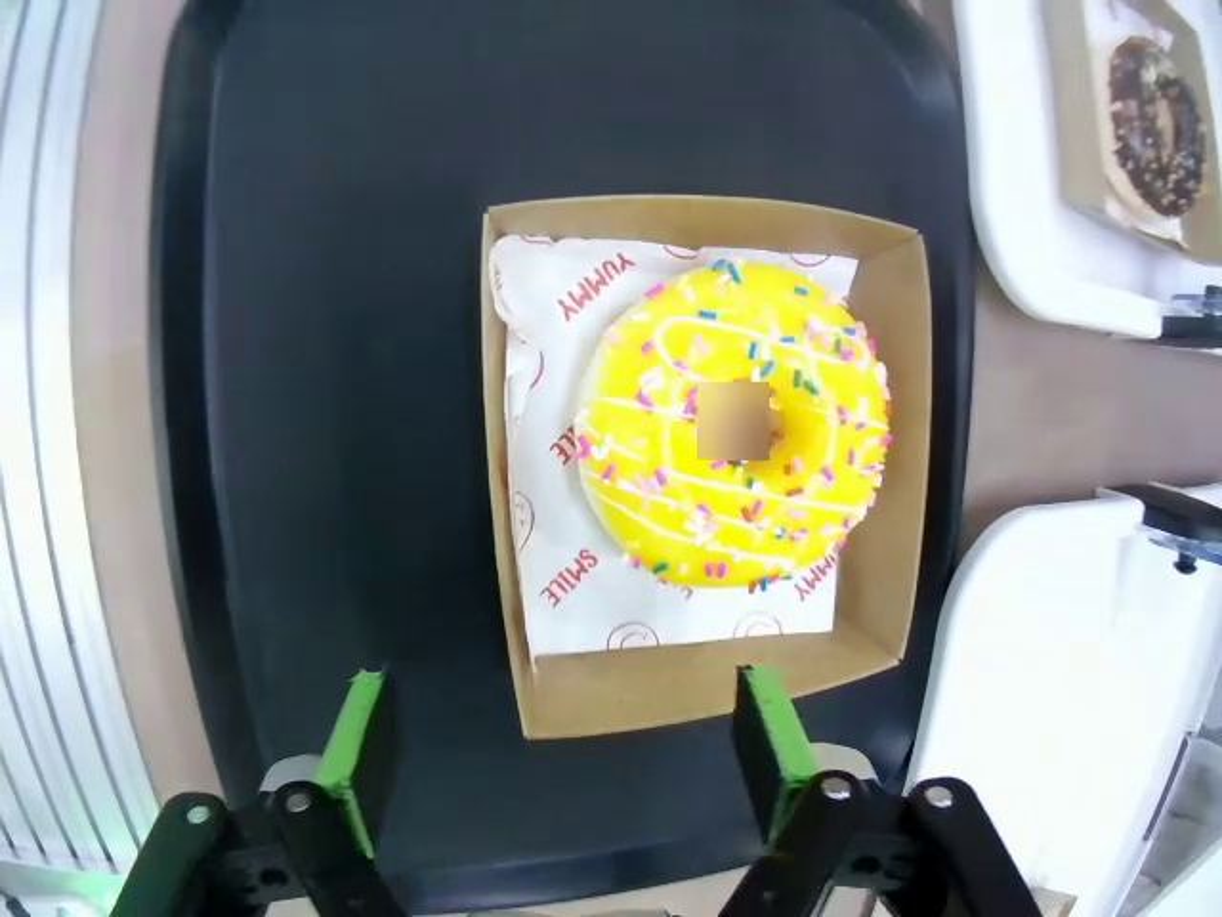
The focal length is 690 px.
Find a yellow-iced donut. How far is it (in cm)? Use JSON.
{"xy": [764, 507], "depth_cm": 18.1}
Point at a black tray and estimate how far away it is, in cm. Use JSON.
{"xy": [325, 383], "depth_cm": 18.8}
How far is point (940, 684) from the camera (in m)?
0.238
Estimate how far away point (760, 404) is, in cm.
18.7
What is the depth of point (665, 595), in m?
0.220
